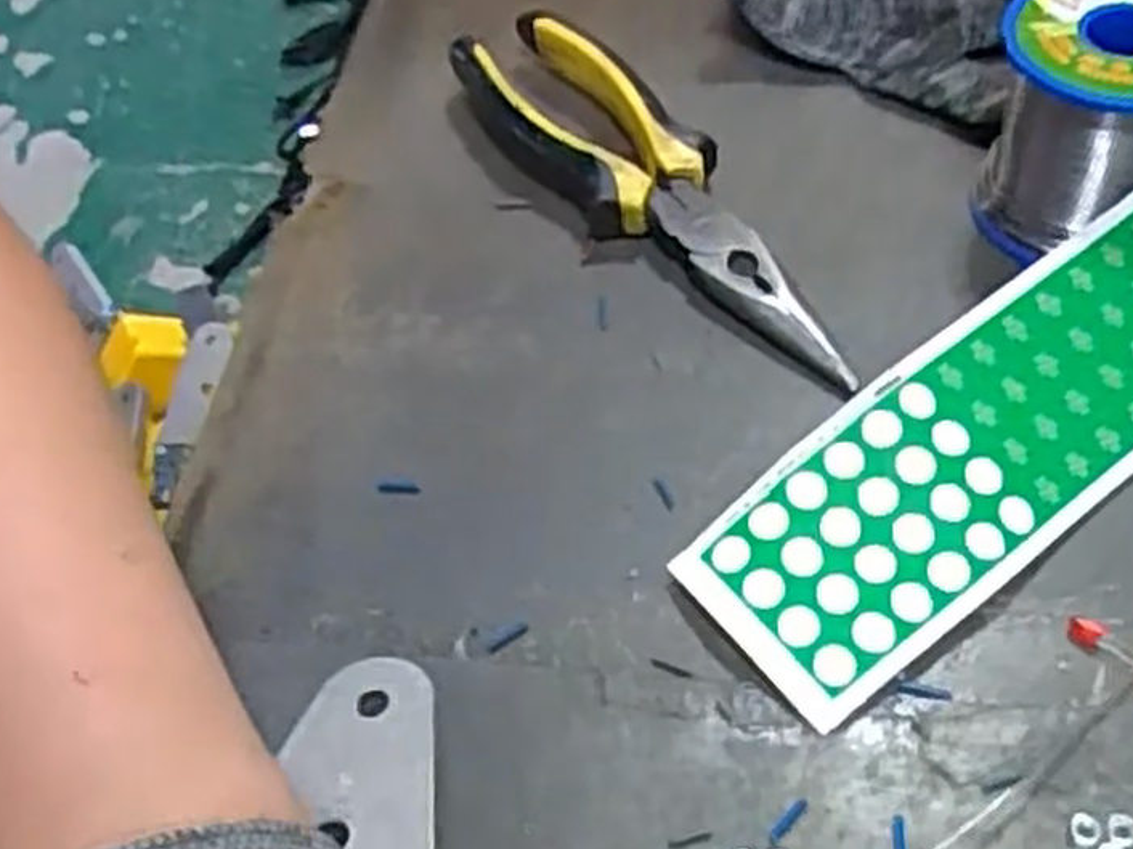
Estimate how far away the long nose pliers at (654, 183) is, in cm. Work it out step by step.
Edges: (466, 36), (858, 390)
Actual size parallel to the image plane ≈ 17.0 cm
Size in pixels = √((858 − 466)² + (390 − 36)²) = 528 px
Focal length ≈ 1250 px
Depth = focal length × actual size ÷ size in pixels = 1250 × 17.0 ÷ 528 = 40.2 cm
